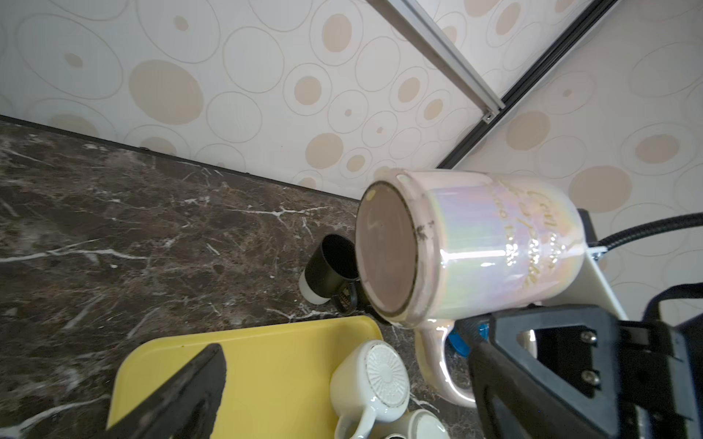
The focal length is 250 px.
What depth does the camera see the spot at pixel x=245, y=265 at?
The picture puts the spot at pixel x=245, y=265 at a depth of 41.8 cm.
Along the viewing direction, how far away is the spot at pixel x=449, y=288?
In this image, the depth of the spot at pixel x=449, y=288 is roughly 11.3 cm.
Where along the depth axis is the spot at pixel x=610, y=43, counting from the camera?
From the lens, the spot at pixel x=610, y=43 is about 58.2 cm away.
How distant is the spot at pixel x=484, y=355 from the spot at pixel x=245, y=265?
As the crow flies, the spot at pixel x=245, y=265 to the spot at pixel x=484, y=355 is 40.1 cm.
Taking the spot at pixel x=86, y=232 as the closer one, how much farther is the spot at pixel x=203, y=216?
Relative to the camera, the spot at pixel x=203, y=216 is deeper than the spot at pixel x=86, y=232 by 11.1 cm.
